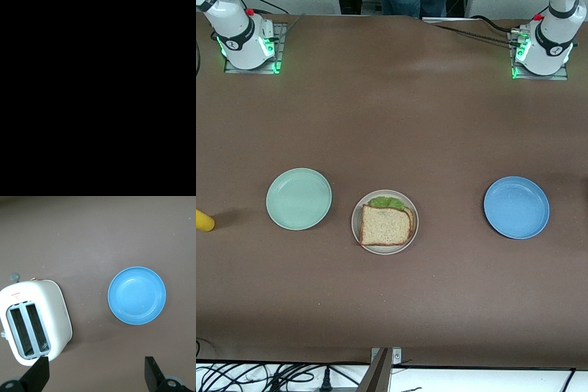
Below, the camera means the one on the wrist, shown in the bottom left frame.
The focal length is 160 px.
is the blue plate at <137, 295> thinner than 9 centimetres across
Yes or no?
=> No
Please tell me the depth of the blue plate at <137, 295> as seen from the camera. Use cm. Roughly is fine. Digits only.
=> 57
